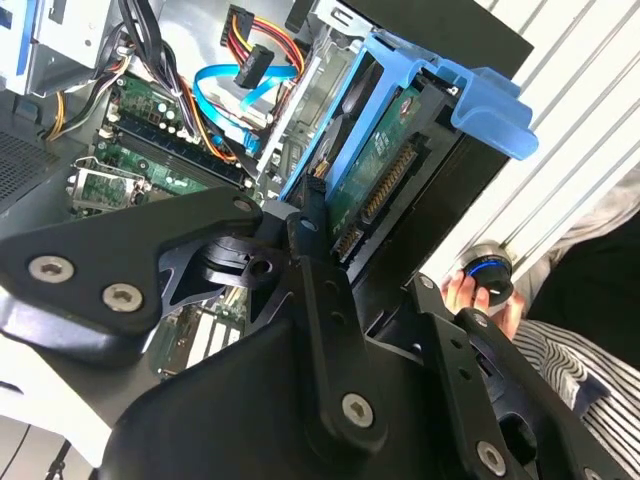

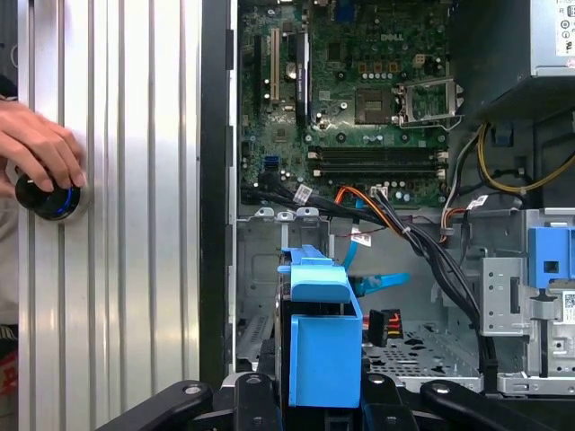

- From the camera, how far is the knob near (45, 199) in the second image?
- 403 mm
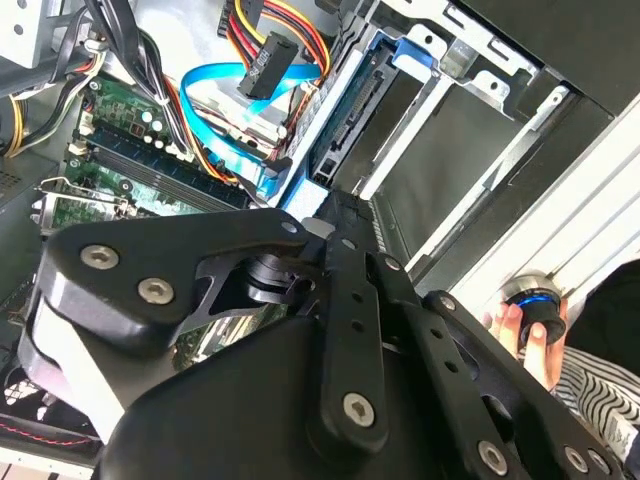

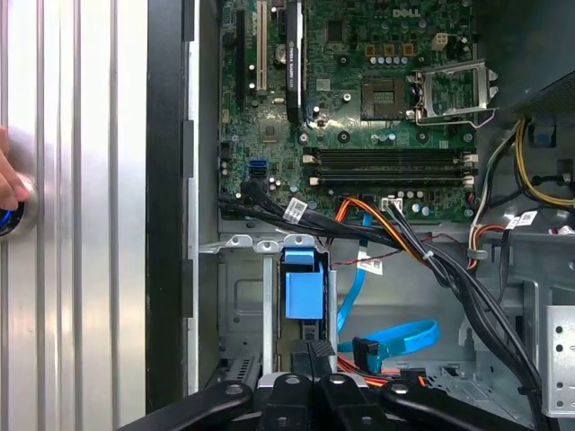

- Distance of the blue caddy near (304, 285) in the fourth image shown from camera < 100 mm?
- no
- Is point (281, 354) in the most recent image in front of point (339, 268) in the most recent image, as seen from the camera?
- yes
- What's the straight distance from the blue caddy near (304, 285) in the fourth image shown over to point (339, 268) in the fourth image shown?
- 157 mm
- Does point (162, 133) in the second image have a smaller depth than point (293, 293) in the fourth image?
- no
